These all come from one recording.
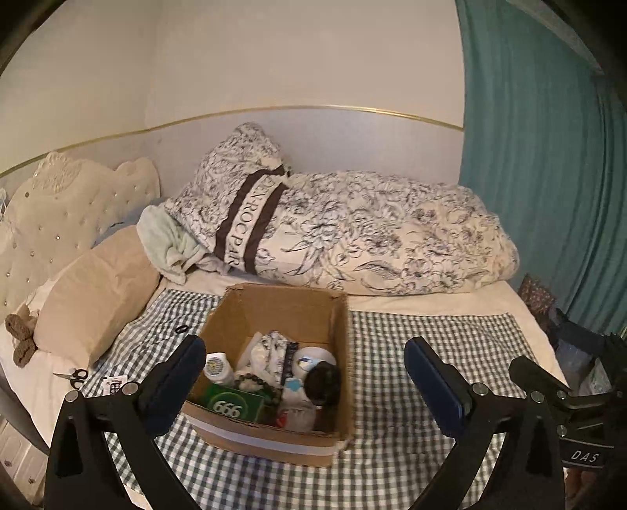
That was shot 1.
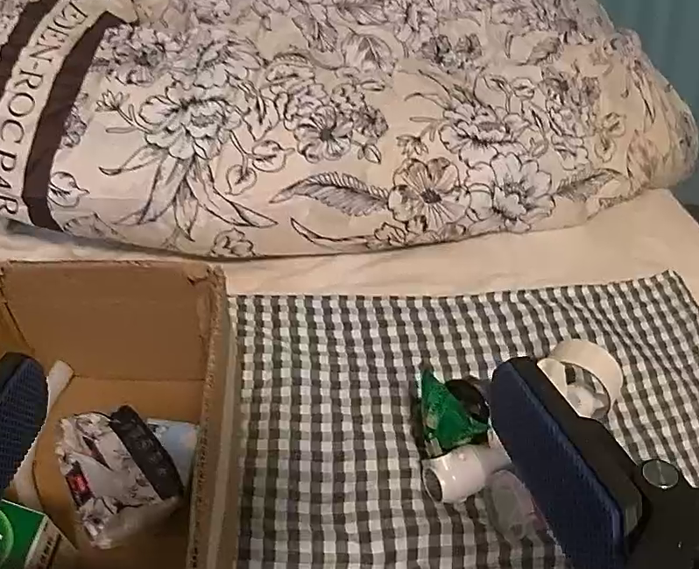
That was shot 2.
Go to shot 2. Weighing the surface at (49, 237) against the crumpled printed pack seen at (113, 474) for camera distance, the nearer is the crumpled printed pack seen at (113, 474).
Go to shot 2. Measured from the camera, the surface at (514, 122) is 665 millimeters away.
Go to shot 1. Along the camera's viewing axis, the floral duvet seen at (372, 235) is 648 millimeters out.
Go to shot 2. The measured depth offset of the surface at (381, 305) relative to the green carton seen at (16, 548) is 313 millimeters.
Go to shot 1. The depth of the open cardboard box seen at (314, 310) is 463 millimeters.
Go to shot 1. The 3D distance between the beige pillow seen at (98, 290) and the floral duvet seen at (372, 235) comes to 775 millimeters.
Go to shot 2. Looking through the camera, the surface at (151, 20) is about 785 millimeters away.
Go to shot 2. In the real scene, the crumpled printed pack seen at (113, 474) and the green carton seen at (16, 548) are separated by 106 millimeters, point to point.
